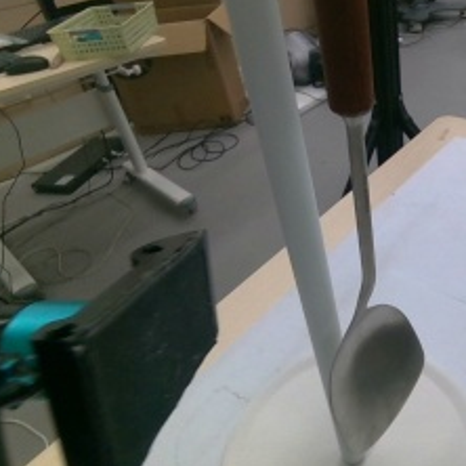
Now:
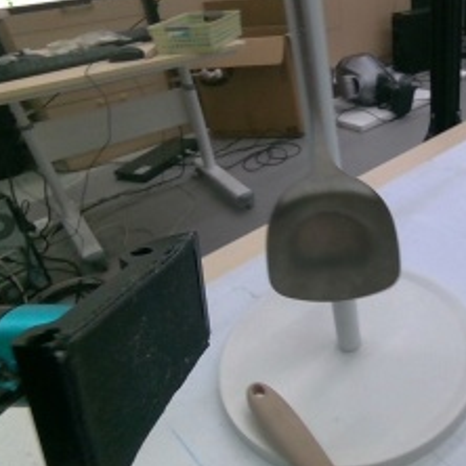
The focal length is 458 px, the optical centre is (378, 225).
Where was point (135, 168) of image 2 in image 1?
[56, 179]
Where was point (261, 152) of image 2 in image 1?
[195, 146]
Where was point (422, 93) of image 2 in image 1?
hidden
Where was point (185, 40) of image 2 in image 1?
[95, 44]
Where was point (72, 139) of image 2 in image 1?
out of view
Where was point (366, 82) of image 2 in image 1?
[298, 61]
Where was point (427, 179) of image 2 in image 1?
[394, 220]
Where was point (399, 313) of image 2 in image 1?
hidden
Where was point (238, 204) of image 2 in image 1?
[179, 210]
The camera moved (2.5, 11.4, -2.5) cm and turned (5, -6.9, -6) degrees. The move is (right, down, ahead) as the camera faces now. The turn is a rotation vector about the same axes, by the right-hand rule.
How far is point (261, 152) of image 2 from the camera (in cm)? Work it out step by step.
In image 1: (195, 146)
Lens distortion: small
Without the rotation = (195, 146) rotated by (-5, 6.9, 6) degrees = (265, 174)
Parallax in y = 174 − 152 = 22 px
Pixels from centre = 174 − 225 = -51 px
Depth = (focal length × move down − pixels from centre × move ahead) / parallax = (458 × 11.4 − (-51) × (-2.5)) / 22 = (5221.2 − 127.5) / 22 = 5093.7 / 22 = 231.5 cm
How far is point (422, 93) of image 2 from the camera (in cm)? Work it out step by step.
In image 1: hidden, so can't triangulate
Depth by eye ≈ 287.1 cm
